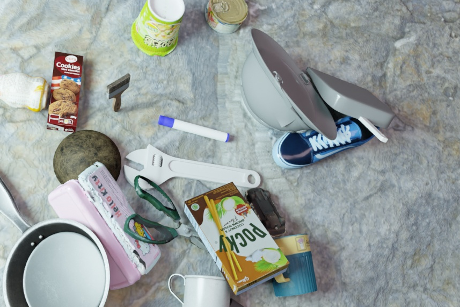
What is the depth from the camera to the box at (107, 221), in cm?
83.4
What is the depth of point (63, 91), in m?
0.886
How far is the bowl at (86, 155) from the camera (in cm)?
86.9
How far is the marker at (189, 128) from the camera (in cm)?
96.7
